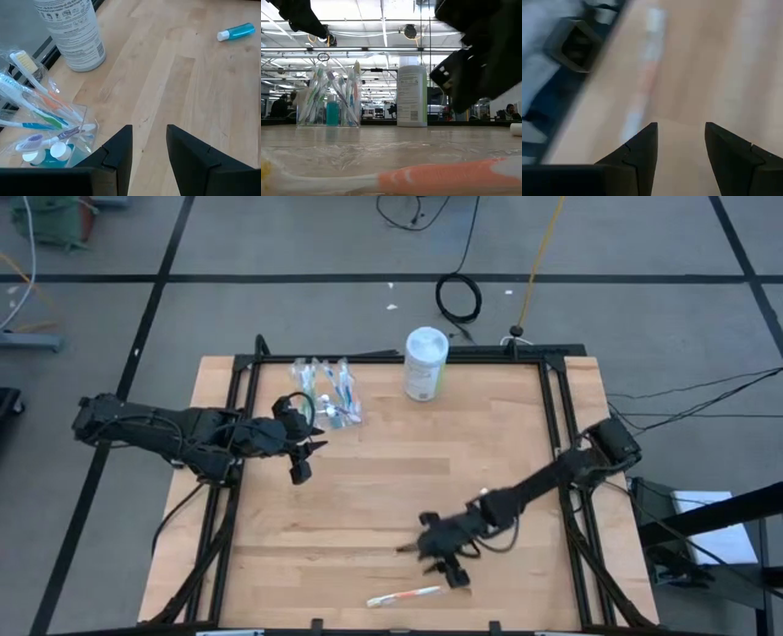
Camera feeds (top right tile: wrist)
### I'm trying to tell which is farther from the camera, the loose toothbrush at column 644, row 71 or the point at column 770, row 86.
The loose toothbrush at column 644, row 71.

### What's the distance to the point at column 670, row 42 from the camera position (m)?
Roughly 0.184 m.

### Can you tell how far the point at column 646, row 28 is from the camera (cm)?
Roughly 20.3 cm.

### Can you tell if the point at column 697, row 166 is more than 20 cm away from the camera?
No.

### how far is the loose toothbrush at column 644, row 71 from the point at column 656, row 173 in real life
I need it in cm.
Roughly 9.8 cm.

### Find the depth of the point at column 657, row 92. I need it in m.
Roughly 0.167 m.

